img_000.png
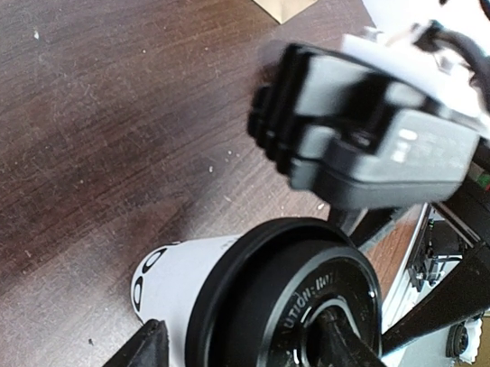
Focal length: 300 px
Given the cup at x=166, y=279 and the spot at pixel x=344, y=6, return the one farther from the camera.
The spot at pixel x=344, y=6

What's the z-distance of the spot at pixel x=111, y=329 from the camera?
15.5 cm

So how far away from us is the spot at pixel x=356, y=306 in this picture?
10.2 cm

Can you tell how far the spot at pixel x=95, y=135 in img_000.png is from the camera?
16.6 cm

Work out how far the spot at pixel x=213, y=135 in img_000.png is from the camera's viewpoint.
21.9 cm

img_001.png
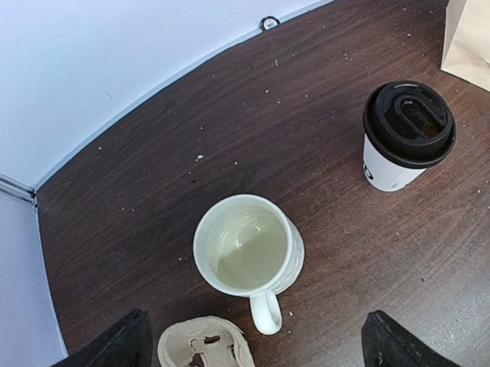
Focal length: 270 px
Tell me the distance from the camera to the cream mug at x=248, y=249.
30.6 cm

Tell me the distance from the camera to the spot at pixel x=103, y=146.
44.8 cm

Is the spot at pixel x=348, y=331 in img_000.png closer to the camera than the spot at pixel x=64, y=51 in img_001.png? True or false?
True

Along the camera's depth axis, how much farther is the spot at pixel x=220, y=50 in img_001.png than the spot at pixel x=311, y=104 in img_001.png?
9.4 cm

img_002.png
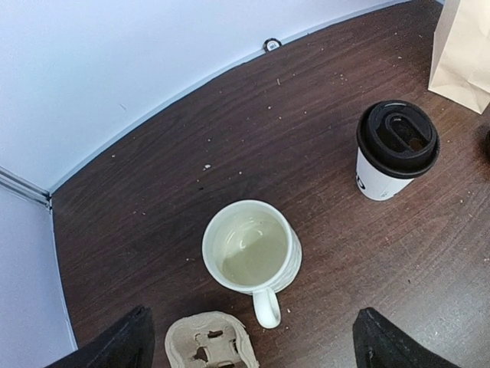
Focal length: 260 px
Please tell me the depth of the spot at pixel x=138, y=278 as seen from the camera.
34.7 cm

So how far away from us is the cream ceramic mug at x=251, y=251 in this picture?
31.8 cm

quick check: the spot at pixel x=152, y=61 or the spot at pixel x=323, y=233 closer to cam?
The spot at pixel x=323, y=233

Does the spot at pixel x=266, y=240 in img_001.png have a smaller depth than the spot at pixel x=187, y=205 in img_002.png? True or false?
True

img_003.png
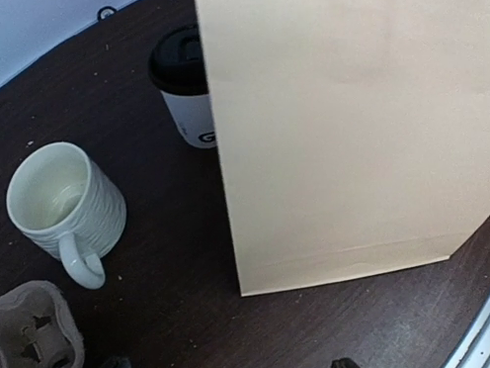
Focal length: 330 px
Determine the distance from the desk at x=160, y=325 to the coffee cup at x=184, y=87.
21.3 cm

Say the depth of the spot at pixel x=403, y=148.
14.5 cm

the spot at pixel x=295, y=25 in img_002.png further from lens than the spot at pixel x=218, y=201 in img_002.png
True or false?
True

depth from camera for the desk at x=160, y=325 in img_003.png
28.1 cm

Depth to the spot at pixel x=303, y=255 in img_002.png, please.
31.0 cm

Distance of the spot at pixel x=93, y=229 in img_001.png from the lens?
38.9 cm

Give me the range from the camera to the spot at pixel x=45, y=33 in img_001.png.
29.2 cm

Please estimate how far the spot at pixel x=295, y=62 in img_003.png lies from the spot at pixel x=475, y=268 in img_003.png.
33.7 cm

